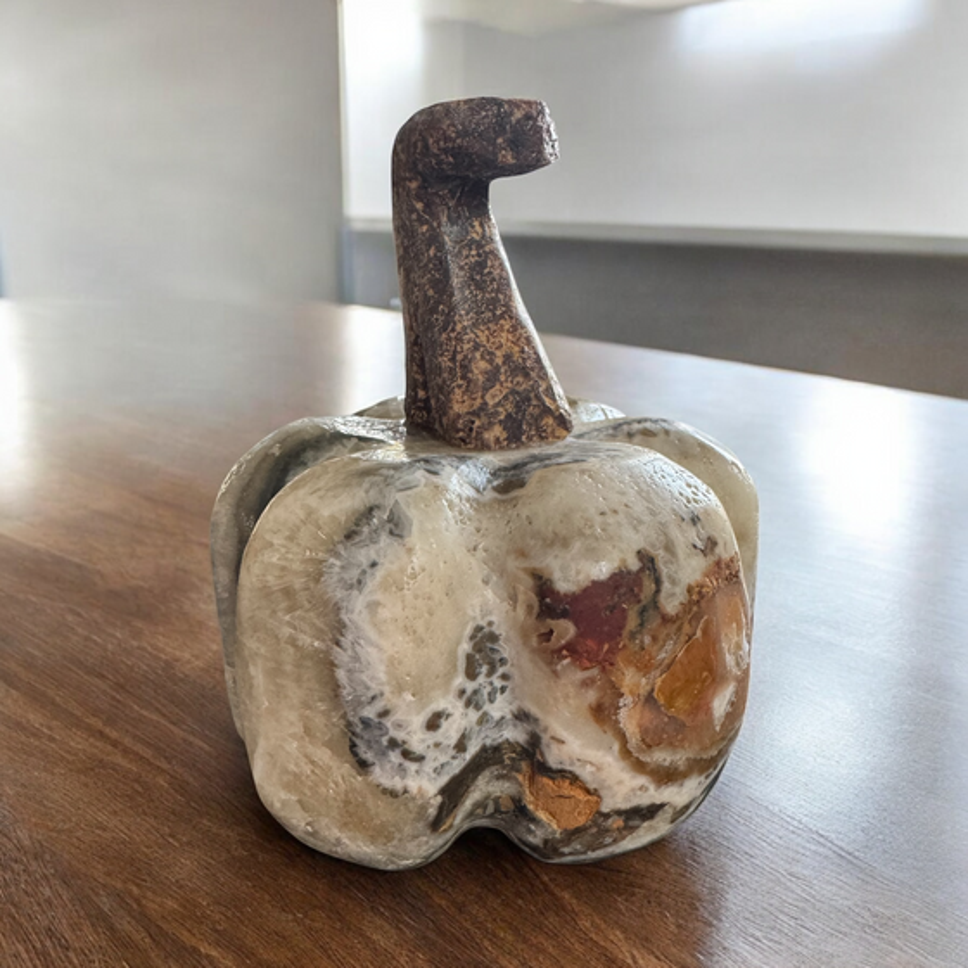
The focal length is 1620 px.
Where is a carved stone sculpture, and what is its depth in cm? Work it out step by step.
Location: (483, 571)
Opposite edges: (457, 104), (509, 835)
Size in pixels = √((509 − 457)² + (835 − 104)²) = 733 px
Physical size ≈ 11.4 cm
Depth = focal length × physical size / size in pixels = 1620 × 11.4 / 733 = 25.2 cm
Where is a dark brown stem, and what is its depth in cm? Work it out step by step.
Location: (469, 277)
Opposite edges: (455, 101), (483, 446)
Size in pixels = √((483 − 455)² + (446 − 101)²) = 346 px
Physical size ≈ 5.9 cm
Depth = focal length × physical size / size in pixels = 1620 × 5.9 / 346 = 27.6 cm
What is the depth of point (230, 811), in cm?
26.5
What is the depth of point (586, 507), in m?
0.250
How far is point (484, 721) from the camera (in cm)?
25.6
